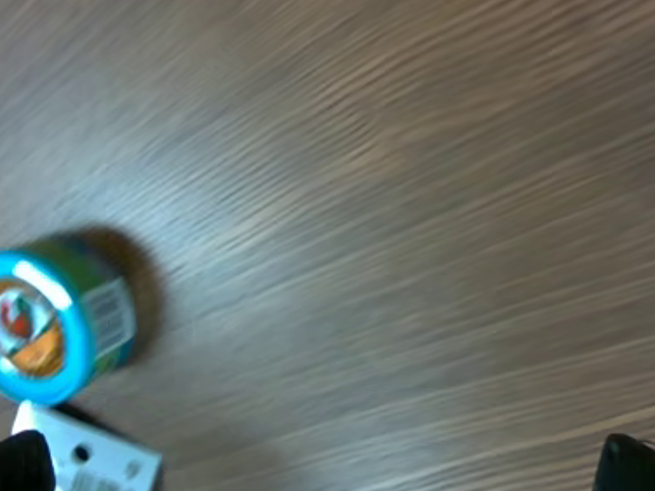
Direction to move the gripper sideways, toward the small printed barcode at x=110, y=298: left.
Given the location of the small printed barcode at x=110, y=298, the move that brings the teal-lidded can at x=44, y=312 there in camera terms is 1.0 inches to the right, 0.2 inches up and 0.4 inches forward.
